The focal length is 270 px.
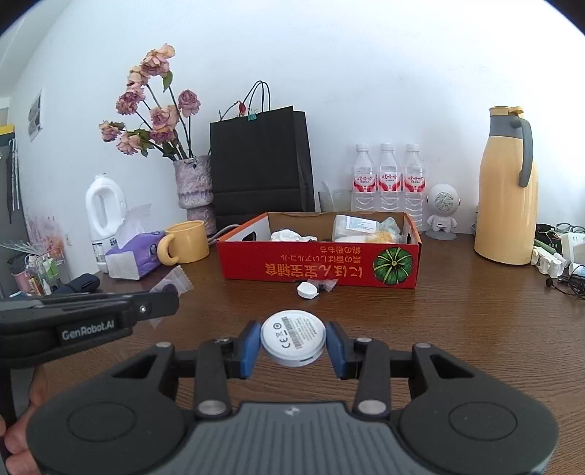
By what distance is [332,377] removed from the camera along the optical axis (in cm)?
24.0

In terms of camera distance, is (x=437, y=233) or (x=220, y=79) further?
(x=220, y=79)

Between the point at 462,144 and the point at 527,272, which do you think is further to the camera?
the point at 462,144

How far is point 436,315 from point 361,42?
68.6 centimetres

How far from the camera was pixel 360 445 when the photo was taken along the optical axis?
0.044 meters

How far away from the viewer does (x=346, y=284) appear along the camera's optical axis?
41.3cm

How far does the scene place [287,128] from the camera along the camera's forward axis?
0.578 metres

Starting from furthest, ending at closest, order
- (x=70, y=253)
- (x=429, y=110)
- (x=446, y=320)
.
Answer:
1. (x=70, y=253)
2. (x=429, y=110)
3. (x=446, y=320)

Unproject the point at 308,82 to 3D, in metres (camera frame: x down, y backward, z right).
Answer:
(-0.489, -0.617, 0.040)

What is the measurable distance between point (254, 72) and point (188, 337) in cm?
72.8

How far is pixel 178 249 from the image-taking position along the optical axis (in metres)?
0.563

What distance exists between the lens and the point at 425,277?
415 millimetres

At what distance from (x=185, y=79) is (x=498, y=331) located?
40.84 inches

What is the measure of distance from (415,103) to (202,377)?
28.82 inches

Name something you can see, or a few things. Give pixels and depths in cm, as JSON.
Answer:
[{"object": "red cardboard box", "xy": [317, 265], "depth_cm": 41.1}, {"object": "white round disc", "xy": [293, 333], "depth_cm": 13.4}]

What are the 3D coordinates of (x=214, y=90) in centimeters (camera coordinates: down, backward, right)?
(-54.1, -70.1, -24.6)

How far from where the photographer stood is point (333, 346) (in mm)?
112

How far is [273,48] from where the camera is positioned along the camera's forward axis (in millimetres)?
600
